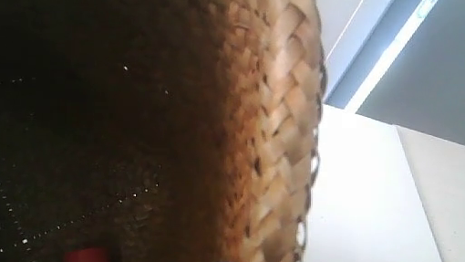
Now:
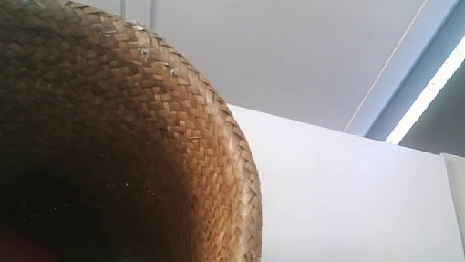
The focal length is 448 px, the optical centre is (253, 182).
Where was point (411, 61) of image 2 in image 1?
[351, 54]
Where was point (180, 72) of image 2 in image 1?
out of view
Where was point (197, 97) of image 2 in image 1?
out of view
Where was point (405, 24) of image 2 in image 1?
[348, 14]
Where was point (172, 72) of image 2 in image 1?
out of view
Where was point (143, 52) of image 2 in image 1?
out of view
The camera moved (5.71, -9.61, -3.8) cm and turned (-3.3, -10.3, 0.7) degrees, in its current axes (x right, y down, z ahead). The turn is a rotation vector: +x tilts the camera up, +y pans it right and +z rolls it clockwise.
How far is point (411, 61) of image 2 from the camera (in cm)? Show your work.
Same point in image 1: (351, 54)
Lens distortion: small
Corrected for the turn = (351, 54) rotated by (3.3, 10.3, -0.7) degrees = (441, 15)
Parallax in y = 15 - 61 = -46 px
Pixels from centre = 15 - 182 = -167 px
Depth = (focal length * move down - pixels from centre * move ahead) / parallax = (448 * (-9.61) - (-167) * (-3.8)) / (-46) = (-4305.28 - 634.6) / (-46) = -4939.88 / (-46) = 107.4 cm
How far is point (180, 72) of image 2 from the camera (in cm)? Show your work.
Same point in image 1: out of view, so can't triangulate
Estimated depth: about 26.3 cm
